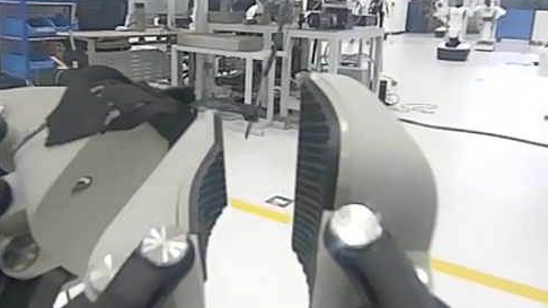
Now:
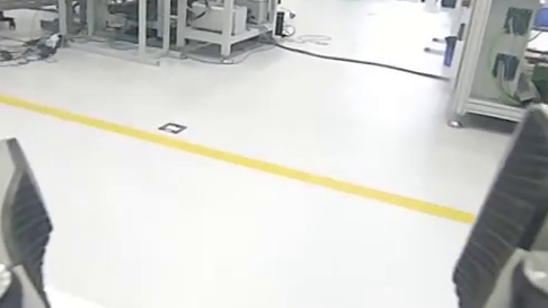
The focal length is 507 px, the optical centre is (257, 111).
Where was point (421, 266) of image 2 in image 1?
out of view
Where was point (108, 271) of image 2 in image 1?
out of view
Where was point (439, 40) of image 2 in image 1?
out of view
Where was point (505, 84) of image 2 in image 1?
out of view
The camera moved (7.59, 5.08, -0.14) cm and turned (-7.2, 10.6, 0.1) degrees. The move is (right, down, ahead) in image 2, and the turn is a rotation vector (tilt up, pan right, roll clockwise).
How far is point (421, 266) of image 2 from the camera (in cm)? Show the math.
In image 1: out of view, so can't triangulate
Estimated depth ≈ 177.4 cm
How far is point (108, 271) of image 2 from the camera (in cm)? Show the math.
In image 1: out of view, so can't triangulate
Estimated depth ≈ 160.1 cm
